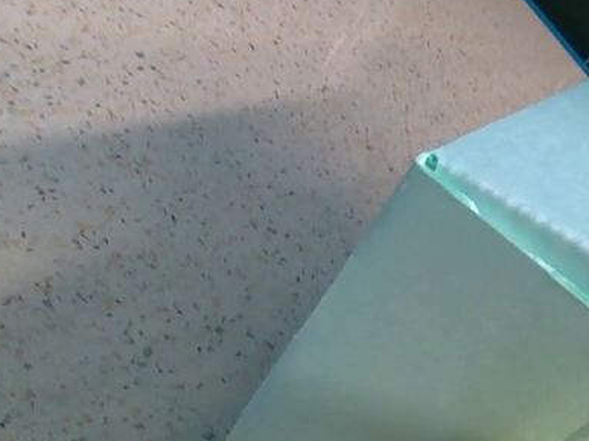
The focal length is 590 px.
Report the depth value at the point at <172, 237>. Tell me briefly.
Estimated at 23.5 cm.
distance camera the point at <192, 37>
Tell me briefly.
The depth is 31.6 cm.
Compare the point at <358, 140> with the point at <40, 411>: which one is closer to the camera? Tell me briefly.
The closer one is the point at <40, 411>.
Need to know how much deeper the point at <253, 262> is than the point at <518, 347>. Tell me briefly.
Just about 16.9 cm.
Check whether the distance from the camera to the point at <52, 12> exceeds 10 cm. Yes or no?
Yes
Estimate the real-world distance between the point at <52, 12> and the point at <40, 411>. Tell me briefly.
Estimated: 18.2 cm.
